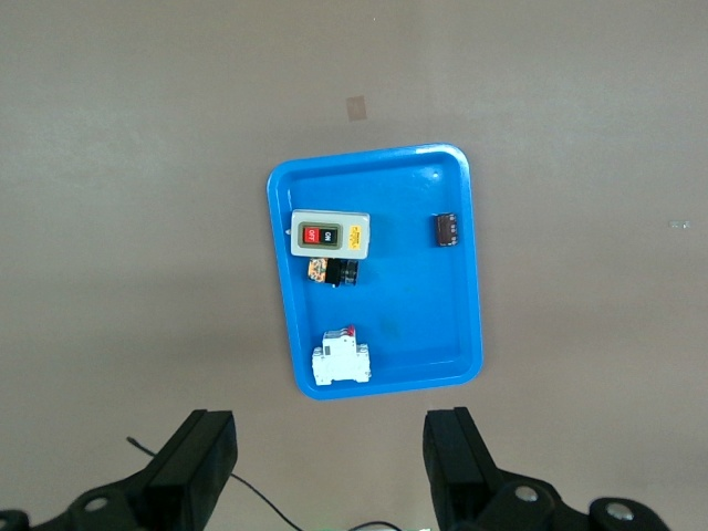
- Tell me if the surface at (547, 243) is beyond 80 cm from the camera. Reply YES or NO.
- NO.
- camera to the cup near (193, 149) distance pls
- I can't see the cup here.
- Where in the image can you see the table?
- (330, 449)
